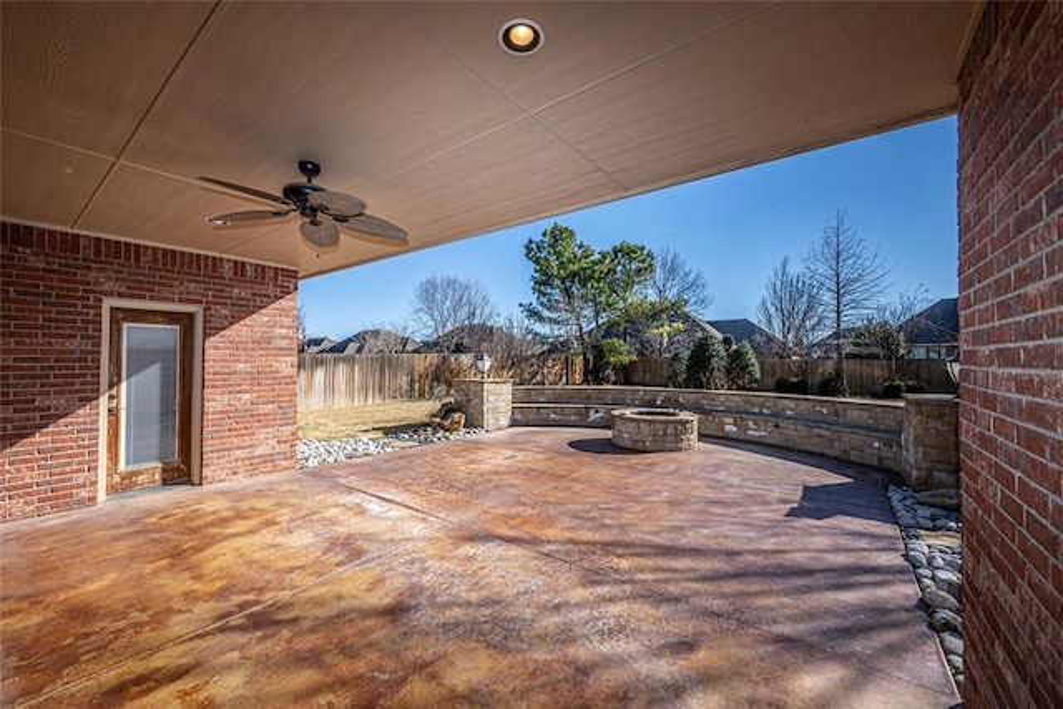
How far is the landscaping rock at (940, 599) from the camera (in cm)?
229.5
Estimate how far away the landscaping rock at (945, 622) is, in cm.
213.6
